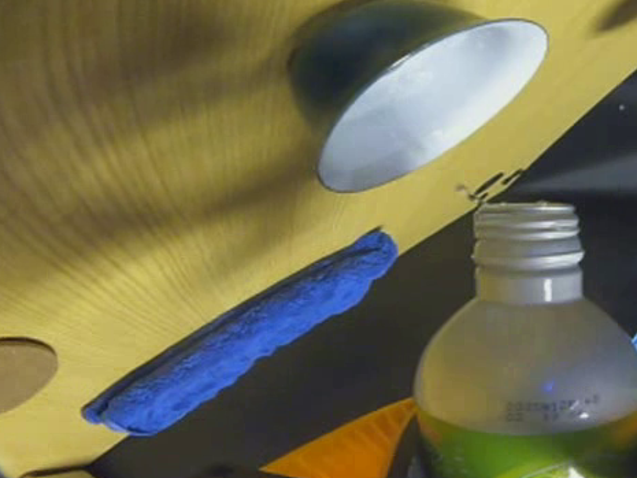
Comparing the surface at [588, 207] and the surface at [477, 399], the more distant object is the surface at [588, 207].
The estimated depth of the surface at [604, 203] from the camera is 47.8 centimeters.
The estimated depth of the surface at [533, 263] from the camera is 9.1 centimeters.
The z-distance from the camera to the surface at [433, 388] is 10.1 centimeters.
From the viewpoint of this photo, the surface at [485, 455] is 8.6 centimeters away.
The camera is separated from the surface at [476, 328] by 9.8 centimeters.
